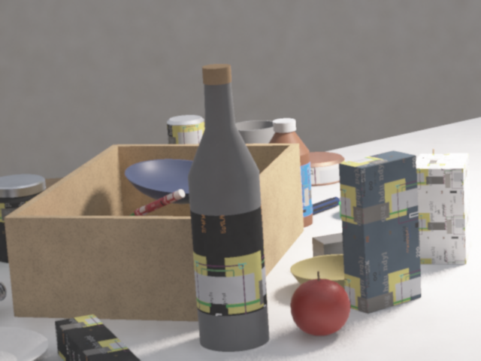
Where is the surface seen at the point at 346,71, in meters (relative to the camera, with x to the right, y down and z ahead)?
(0.348, -0.358, 5.377)

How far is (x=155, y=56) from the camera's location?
536.6 centimetres

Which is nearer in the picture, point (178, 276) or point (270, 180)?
point (178, 276)

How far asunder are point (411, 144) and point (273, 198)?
689mm

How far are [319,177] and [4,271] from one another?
21.47 inches

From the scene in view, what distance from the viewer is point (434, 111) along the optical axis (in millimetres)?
5409

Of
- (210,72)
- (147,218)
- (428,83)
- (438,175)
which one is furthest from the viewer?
(428,83)

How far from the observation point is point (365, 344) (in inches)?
68.51

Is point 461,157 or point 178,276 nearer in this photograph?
point 178,276

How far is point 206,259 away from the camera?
1729 mm

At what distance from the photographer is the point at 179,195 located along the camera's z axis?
6.496 ft

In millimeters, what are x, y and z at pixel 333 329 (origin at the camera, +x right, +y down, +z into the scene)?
(99, 159, 1758)

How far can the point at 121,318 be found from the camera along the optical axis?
1.876m

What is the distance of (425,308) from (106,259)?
0.364m

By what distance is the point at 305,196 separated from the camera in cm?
220.8

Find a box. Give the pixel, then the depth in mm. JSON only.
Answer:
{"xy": [380, 230], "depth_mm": 1831}

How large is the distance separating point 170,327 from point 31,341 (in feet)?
0.529

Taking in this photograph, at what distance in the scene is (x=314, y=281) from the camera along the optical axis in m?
1.769
